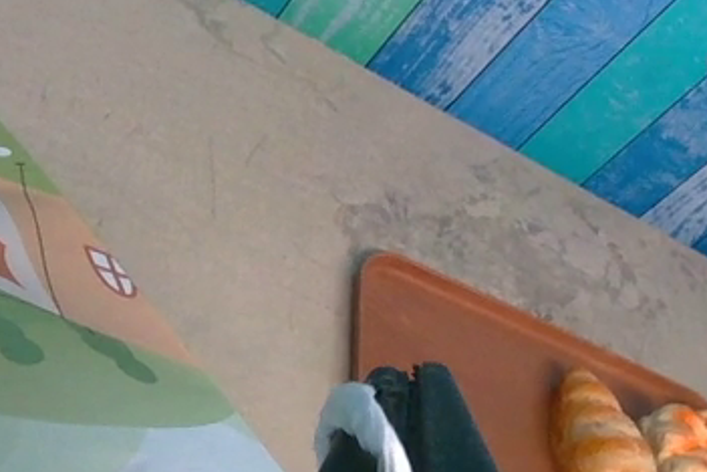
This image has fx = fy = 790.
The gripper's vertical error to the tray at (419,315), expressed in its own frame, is 10.9 inches down.
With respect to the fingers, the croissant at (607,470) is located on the right.
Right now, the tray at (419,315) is 17.5 inches from the gripper tips.
